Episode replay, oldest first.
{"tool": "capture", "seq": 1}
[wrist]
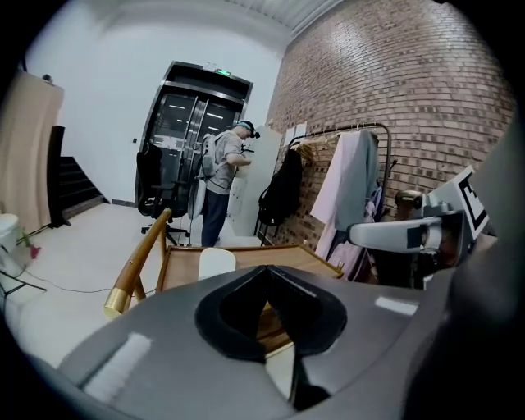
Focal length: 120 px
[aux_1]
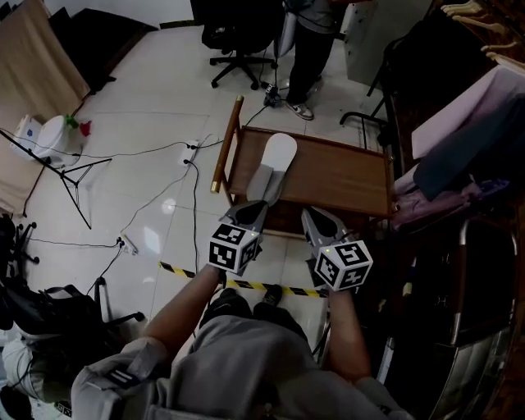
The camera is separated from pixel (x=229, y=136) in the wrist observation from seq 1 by 109cm.
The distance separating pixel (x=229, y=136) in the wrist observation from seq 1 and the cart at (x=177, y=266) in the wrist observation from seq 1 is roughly 117cm.
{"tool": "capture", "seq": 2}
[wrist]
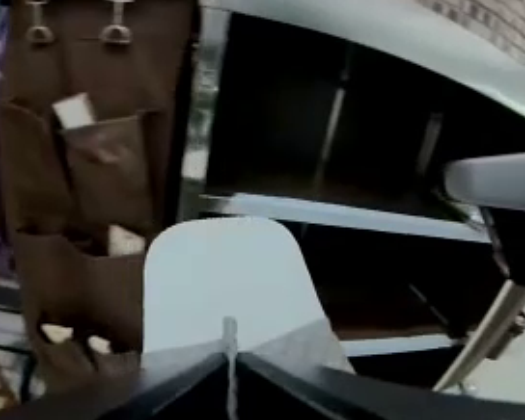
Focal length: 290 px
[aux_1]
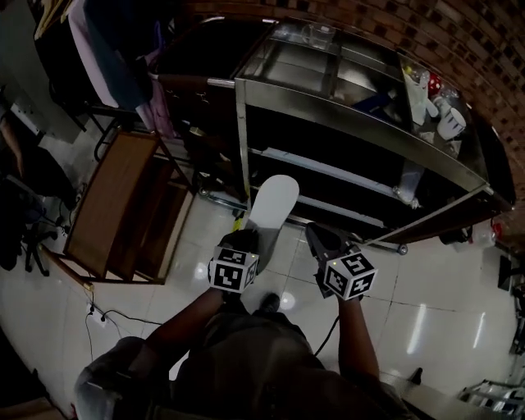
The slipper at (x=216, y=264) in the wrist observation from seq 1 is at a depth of 34cm.
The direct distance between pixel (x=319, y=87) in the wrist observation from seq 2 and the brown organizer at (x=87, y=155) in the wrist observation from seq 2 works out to 66cm.
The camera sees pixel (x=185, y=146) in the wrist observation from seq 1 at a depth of 221cm.
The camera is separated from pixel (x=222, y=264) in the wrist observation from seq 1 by 36cm.
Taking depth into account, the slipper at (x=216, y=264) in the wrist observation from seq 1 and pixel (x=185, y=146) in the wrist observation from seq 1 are 281cm apart.
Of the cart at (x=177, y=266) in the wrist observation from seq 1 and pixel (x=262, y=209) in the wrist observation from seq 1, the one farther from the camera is pixel (x=262, y=209) in the wrist observation from seq 1.
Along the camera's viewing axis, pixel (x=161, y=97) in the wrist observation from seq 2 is 34cm out.
